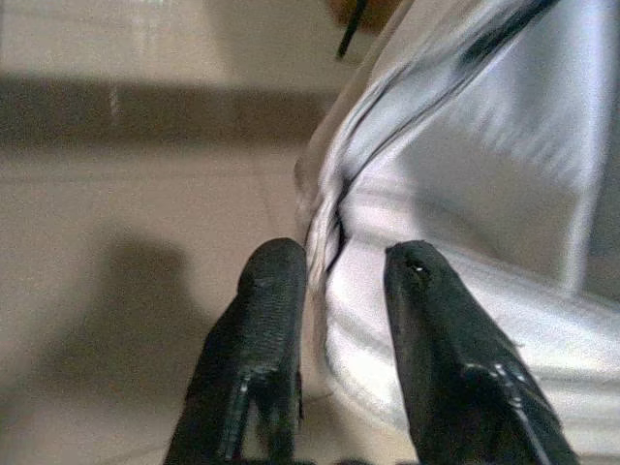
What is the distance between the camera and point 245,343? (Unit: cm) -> 6.2
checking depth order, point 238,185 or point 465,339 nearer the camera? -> point 465,339
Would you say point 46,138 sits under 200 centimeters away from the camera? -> yes
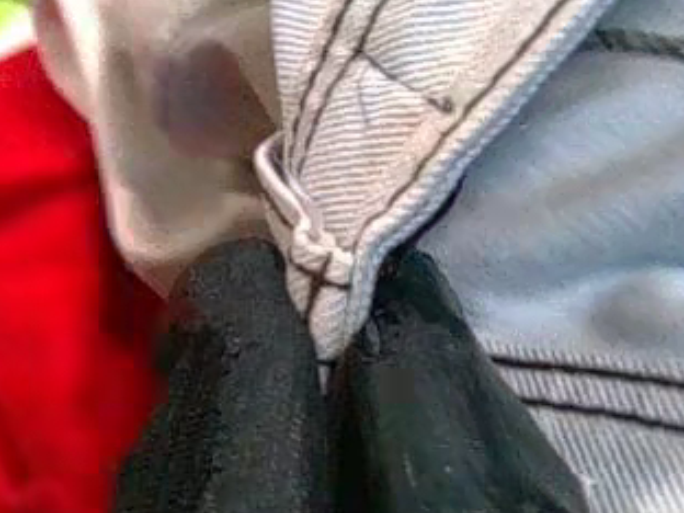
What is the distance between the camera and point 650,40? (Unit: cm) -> 12.1
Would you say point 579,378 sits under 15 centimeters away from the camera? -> yes
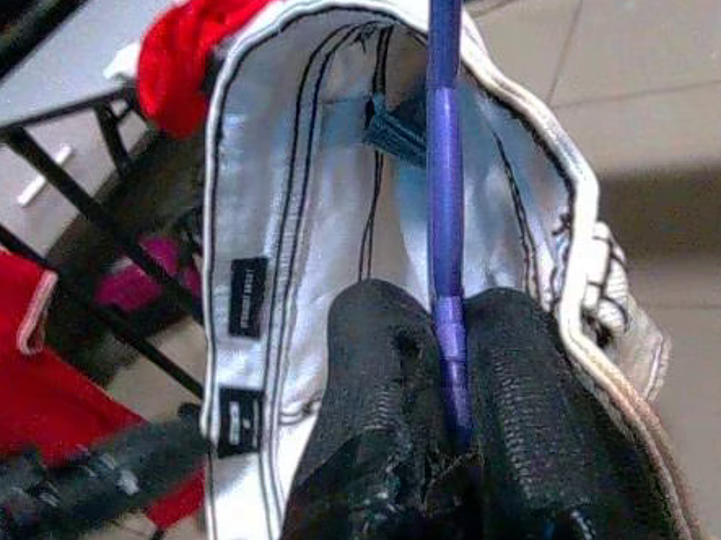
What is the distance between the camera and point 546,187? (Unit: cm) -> 9.8
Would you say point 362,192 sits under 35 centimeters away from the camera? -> yes
